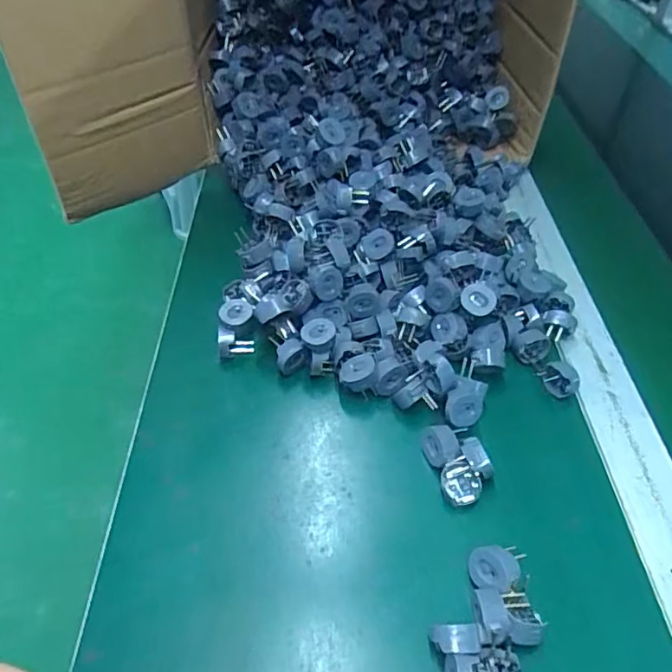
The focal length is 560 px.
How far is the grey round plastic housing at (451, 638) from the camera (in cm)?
31.3
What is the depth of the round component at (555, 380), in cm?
44.8
